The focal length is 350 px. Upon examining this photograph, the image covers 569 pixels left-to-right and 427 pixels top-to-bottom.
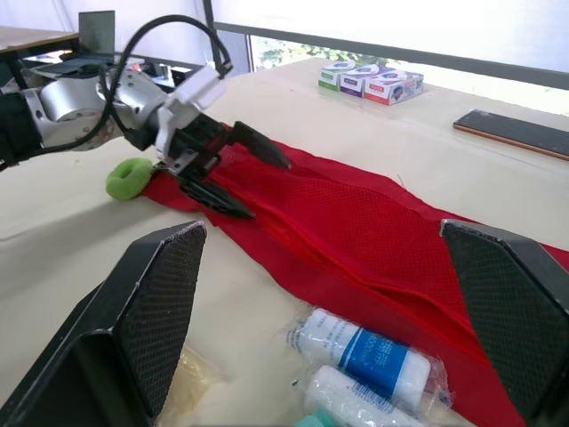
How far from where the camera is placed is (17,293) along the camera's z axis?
1.003 ft

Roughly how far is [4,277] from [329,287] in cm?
30.5

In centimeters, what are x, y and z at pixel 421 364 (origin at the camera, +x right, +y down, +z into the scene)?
(8.2, 9.1, 20.9)

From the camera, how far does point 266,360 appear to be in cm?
23.8

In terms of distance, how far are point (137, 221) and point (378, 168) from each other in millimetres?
288

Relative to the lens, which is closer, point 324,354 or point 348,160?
point 324,354

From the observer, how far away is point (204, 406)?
0.22 m

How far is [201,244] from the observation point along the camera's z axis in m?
0.10

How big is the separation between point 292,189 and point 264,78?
0.47 meters

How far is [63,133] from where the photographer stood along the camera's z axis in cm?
32.6

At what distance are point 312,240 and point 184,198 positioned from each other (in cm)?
16.3

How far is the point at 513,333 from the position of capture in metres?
0.07

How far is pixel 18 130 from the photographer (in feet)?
1.00

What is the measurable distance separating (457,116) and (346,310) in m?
0.43

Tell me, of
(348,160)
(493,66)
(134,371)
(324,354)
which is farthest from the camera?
(493,66)

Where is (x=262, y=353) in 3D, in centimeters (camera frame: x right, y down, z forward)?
(-1.7, 9.7, 24.3)

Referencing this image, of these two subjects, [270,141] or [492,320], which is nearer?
[492,320]

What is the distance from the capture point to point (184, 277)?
8.5cm

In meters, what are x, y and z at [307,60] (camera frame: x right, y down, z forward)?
(0.048, -0.381, 0.850)

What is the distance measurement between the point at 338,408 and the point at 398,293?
0.337 ft

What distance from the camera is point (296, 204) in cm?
36.6

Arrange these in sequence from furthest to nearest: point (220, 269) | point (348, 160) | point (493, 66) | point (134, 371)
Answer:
point (493, 66)
point (348, 160)
point (220, 269)
point (134, 371)

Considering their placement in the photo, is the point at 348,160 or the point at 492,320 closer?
the point at 492,320
